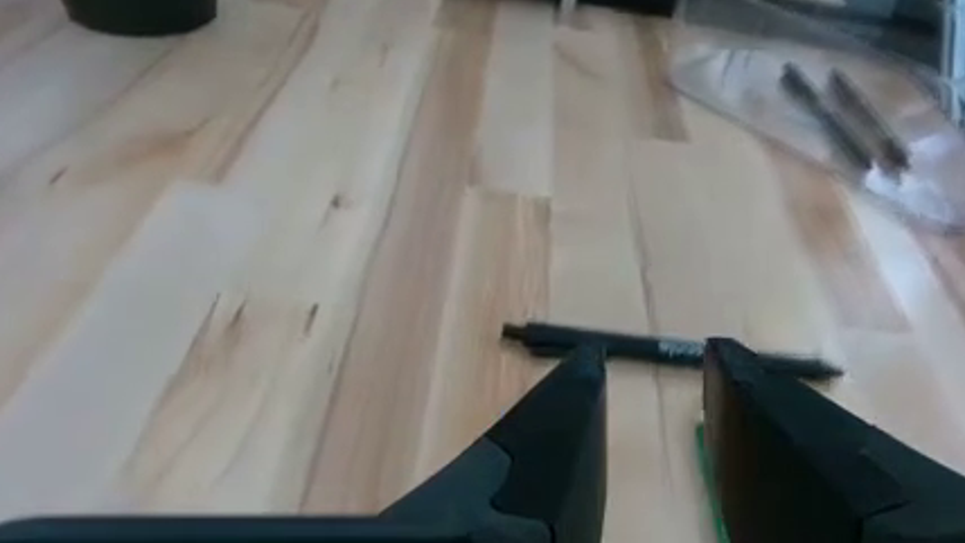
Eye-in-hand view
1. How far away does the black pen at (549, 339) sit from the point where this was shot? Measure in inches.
11.6 inches
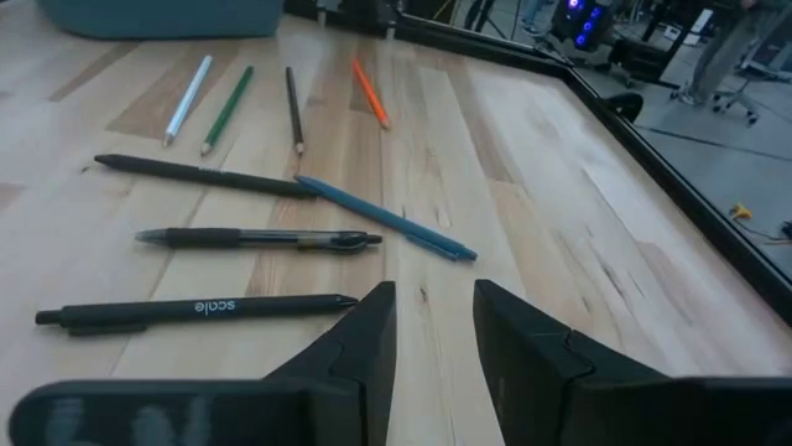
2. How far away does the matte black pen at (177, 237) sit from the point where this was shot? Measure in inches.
8.9 inches
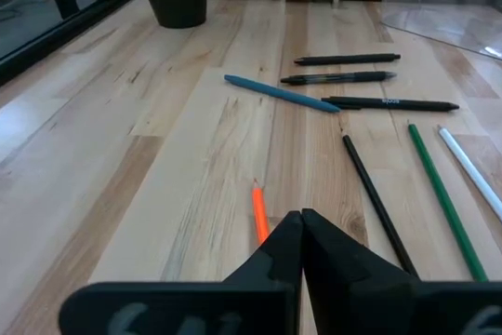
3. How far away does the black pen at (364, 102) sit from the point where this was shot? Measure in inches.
12.6 inches
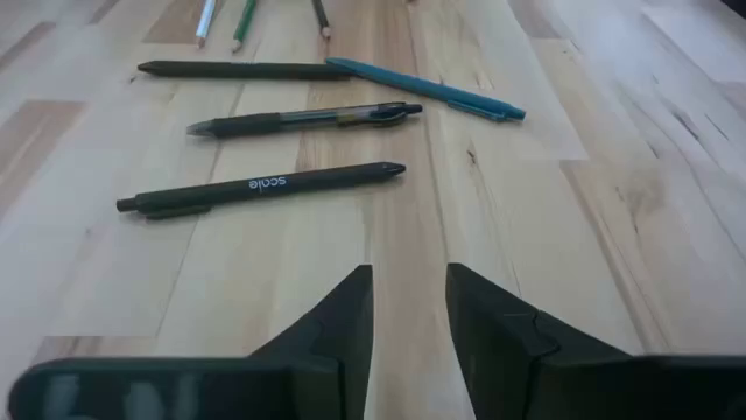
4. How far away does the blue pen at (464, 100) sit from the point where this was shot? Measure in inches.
9.8 inches
